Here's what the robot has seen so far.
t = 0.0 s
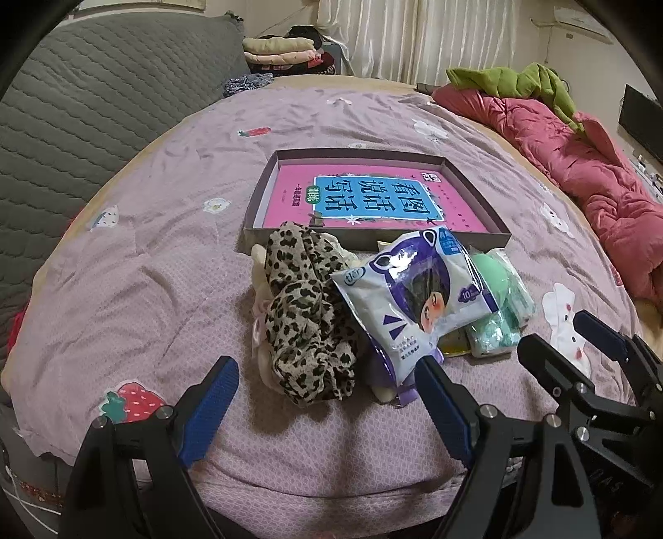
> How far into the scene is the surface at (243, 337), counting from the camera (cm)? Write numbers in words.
Twenty centimetres.
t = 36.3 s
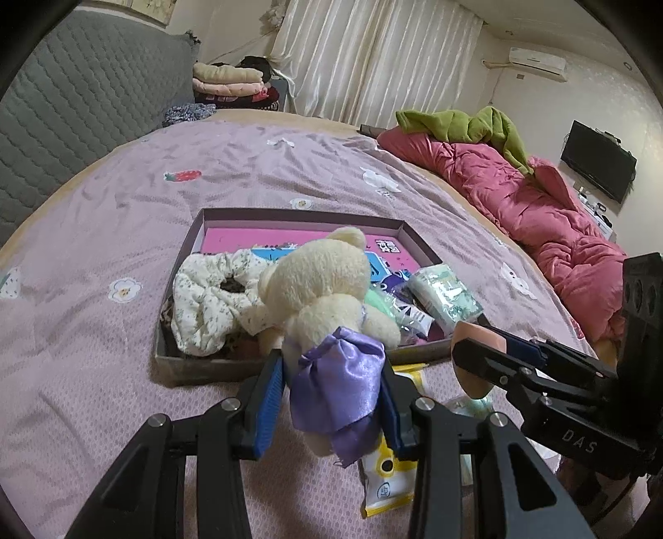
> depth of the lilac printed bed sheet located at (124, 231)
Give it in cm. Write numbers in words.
Twenty-five centimetres.
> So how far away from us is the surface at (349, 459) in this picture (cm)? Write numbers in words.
Eight centimetres.
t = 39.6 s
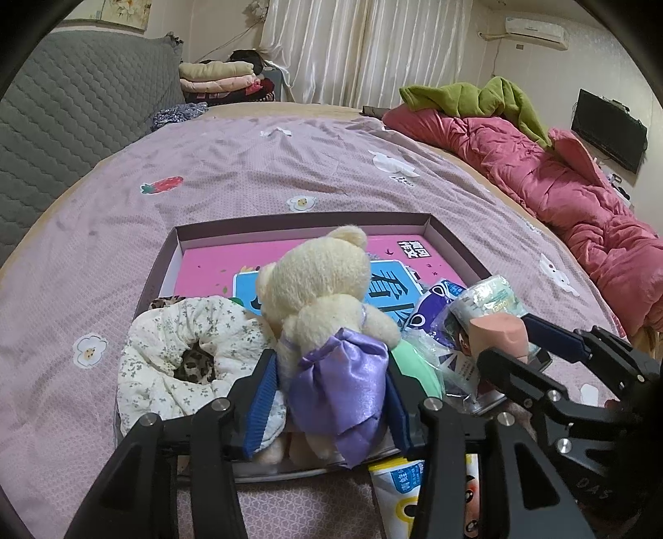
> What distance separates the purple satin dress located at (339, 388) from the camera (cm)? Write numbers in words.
Nine centimetres.
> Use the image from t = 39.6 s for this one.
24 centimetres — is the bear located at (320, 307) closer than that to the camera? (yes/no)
Yes.
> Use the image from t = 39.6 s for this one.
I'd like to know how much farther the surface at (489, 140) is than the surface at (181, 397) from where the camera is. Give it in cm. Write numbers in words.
Fifty-five centimetres.
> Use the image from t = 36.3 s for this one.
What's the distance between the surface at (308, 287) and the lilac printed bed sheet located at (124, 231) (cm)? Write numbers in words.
Thirty centimetres.
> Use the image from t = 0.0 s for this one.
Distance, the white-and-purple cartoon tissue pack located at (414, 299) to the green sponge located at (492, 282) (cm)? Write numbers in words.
Eight centimetres.
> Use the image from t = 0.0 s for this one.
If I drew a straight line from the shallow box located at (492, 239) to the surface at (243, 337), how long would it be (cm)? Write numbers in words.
Twenty-eight centimetres.
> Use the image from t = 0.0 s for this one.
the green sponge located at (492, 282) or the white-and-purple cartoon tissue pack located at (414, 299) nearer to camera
The white-and-purple cartoon tissue pack.
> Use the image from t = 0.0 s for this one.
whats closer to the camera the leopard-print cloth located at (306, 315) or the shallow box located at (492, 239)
The leopard-print cloth.
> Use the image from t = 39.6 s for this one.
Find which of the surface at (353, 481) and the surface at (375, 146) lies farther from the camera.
The surface at (375, 146).
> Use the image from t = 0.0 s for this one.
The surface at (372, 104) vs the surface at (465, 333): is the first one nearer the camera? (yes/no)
No.
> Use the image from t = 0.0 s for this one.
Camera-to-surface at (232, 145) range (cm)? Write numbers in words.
Forty-three centimetres.
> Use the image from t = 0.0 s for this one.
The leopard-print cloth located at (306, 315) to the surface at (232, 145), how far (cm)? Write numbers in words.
Forty-seven centimetres.
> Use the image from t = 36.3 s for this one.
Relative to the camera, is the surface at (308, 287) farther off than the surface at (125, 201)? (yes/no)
No.
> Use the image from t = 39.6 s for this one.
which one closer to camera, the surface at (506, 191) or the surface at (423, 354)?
The surface at (423, 354).
